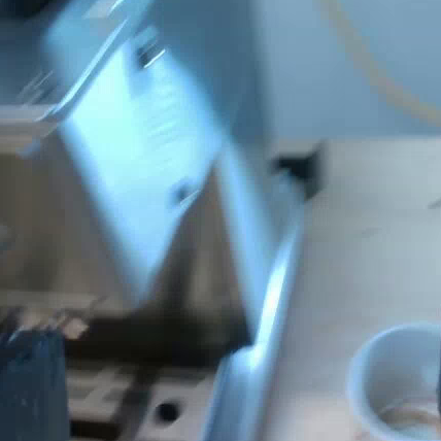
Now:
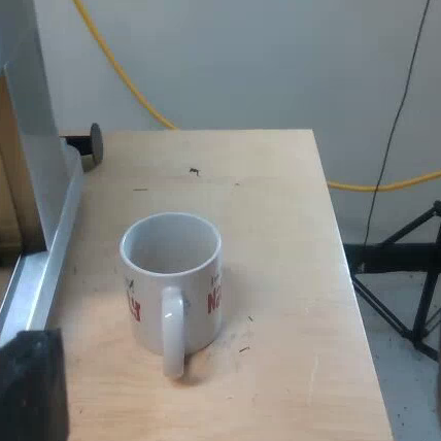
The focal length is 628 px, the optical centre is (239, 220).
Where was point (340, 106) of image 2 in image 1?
out of view
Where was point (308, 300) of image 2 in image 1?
out of view
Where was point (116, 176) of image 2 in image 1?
[341, 208]
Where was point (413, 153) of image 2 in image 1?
out of view
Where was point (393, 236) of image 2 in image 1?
out of view
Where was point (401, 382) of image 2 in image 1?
out of view
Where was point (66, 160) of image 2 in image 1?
[282, 199]
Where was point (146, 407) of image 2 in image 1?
out of view
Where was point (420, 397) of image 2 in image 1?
out of view
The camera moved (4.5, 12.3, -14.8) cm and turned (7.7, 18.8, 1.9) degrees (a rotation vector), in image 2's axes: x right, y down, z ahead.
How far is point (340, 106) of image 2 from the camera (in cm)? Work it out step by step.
Same point in image 1: out of view, so can't triangulate
Depth by eye ≈ 144.9 cm
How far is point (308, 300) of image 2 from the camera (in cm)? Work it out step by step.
Same point in image 1: out of view, so can't triangulate
Depth by eye ≈ 59.0 cm
